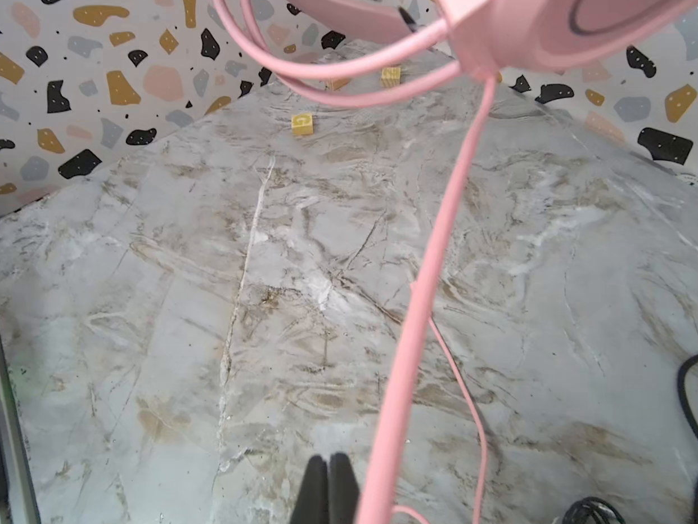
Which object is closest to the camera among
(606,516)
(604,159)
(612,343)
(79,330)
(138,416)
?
(606,516)

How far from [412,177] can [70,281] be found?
0.422 meters

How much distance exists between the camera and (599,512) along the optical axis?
0.282m

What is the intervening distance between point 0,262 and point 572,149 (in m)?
0.721

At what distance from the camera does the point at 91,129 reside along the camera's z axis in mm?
551

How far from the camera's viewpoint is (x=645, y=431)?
31.8 centimetres

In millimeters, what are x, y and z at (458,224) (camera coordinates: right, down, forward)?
(123, -40, 440)

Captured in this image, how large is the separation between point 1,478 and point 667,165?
773 mm

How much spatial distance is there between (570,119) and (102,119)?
69.3cm

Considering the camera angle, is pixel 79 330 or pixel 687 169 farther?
pixel 687 169

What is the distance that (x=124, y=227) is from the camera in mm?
457

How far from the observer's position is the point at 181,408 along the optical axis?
0.335 m

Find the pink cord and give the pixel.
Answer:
[425,274]

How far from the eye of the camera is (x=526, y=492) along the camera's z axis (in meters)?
0.295

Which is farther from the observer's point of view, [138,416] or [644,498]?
[138,416]

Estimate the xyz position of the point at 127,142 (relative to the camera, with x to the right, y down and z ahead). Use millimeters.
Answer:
(-361, -183, 595)

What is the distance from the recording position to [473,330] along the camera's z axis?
369 millimetres

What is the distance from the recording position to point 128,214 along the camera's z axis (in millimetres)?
469
